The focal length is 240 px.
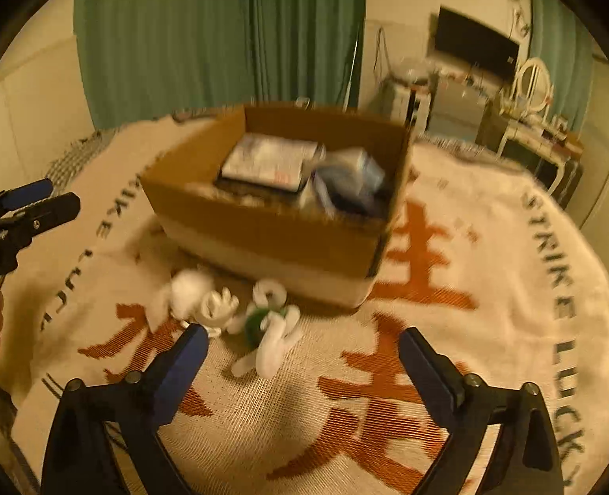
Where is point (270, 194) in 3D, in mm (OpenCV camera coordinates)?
(-36, -56, 251)

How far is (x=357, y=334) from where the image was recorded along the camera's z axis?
195 mm

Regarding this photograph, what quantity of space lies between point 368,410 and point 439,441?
66 mm

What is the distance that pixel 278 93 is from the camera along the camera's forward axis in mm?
1827

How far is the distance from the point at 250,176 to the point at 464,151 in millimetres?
466

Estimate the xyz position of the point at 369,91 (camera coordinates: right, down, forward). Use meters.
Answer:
(0.521, -1.262, 1.617)

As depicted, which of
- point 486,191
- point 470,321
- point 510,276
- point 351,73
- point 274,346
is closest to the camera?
point 274,346

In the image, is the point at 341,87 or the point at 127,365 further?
the point at 341,87

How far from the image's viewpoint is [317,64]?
157.6cm

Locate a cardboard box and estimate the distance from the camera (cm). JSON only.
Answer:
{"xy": [273, 234], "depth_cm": 15.1}

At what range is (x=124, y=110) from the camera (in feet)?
2.401

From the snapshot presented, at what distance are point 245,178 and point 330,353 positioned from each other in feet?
0.651

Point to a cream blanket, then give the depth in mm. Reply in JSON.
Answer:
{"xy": [482, 246], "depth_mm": 256}

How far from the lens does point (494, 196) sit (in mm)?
305

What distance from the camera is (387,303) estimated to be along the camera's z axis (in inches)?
8.43

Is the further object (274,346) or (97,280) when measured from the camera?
(97,280)

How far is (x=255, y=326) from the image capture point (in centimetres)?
16.8

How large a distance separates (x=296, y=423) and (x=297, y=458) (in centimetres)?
2.8

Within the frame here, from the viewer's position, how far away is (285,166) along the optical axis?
0.838 ft
